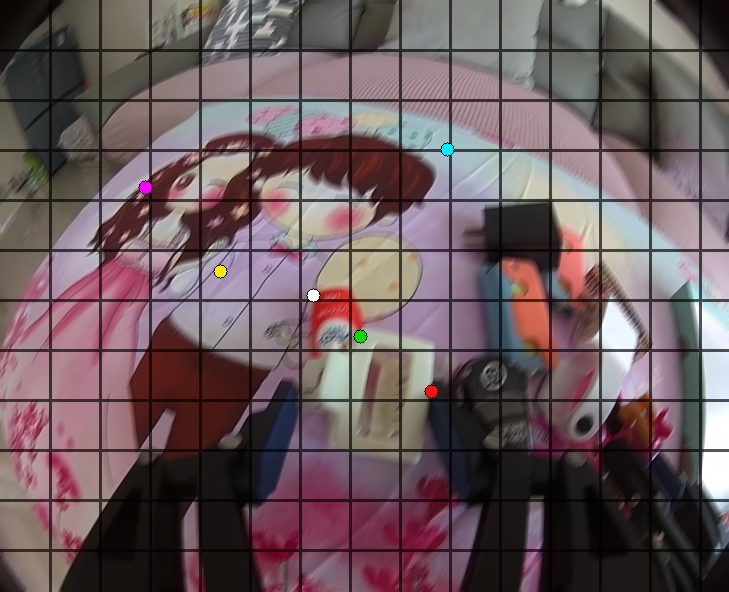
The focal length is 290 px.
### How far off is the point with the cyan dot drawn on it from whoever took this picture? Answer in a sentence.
The estimated depth of the point with the cyan dot drawn on it from the camera is 25.4 centimeters.

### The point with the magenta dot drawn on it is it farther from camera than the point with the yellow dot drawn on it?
Yes

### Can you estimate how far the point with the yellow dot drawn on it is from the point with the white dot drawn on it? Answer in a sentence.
In the real scene, the point with the white dot drawn on it and the point with the yellow dot drawn on it are separated by 6.9 centimeters, point to point.

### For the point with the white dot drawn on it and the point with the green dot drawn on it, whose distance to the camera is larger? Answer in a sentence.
Of the point with the white dot drawn on it and the point with the green dot drawn on it, the one sitting further away is the point with the white dot drawn on it.

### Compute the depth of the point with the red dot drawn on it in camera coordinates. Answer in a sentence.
The photo places the point with the red dot drawn on it at a depth of 10.7 centimeters.

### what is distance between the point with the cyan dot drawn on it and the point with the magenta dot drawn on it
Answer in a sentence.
Between the point with the cyan dot drawn on it and the point with the magenta dot drawn on it, the distance is 31.1 centimeters.

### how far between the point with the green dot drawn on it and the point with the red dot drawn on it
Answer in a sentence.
In the real scene, the point with the green dot drawn on it and the point with the red dot drawn on it are separated by 3.6 centimeters, point to point.

